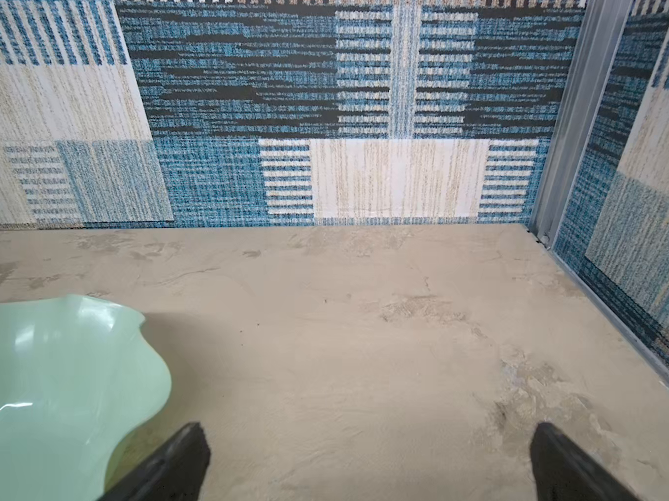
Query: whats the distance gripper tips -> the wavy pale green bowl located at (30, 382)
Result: 27.1 centimeters
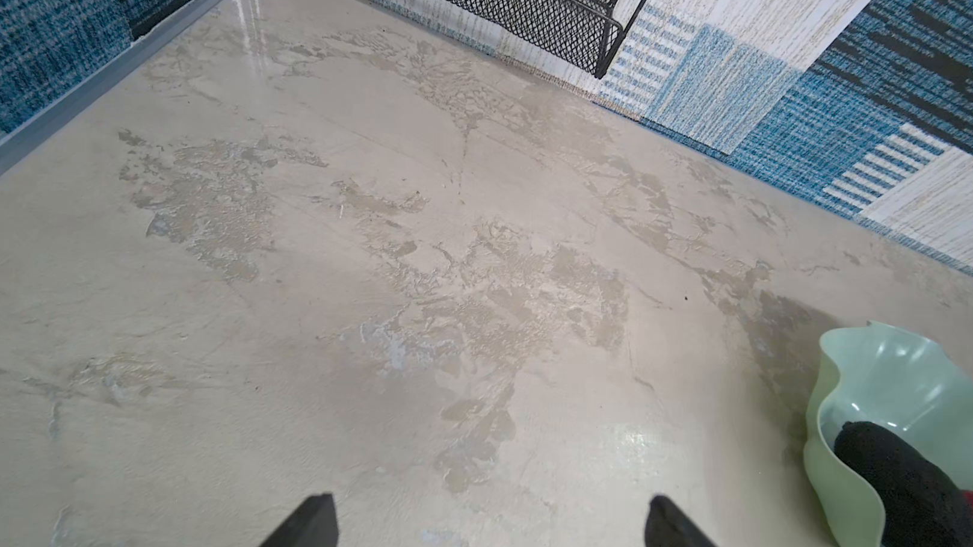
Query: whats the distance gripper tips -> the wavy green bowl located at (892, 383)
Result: 42.8 centimeters
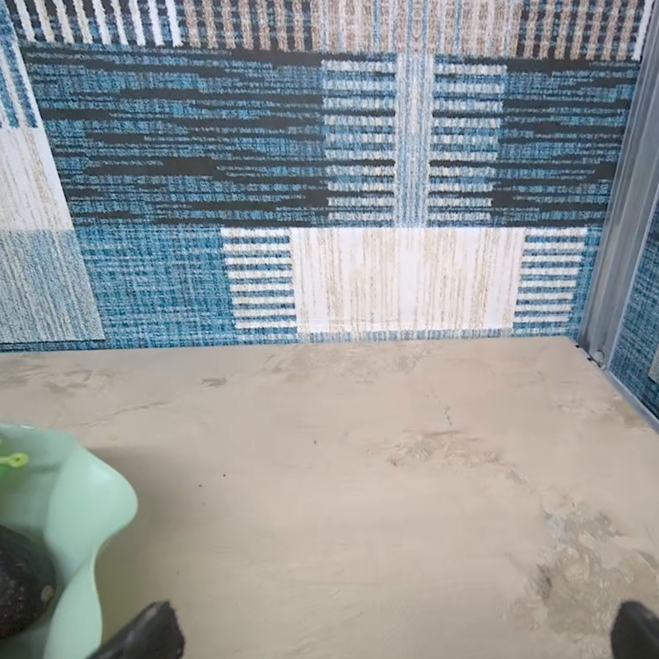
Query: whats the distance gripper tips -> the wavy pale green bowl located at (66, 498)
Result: 20.6 centimeters
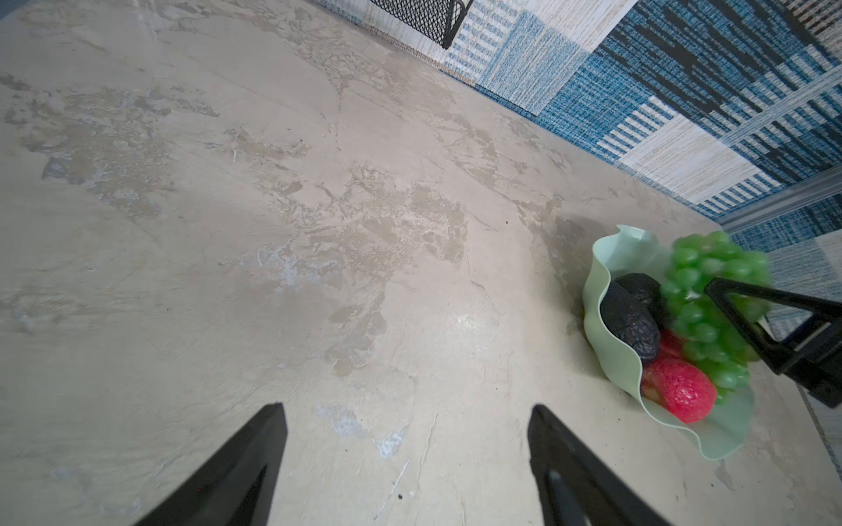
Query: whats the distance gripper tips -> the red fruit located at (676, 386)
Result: 33.6 centimeters
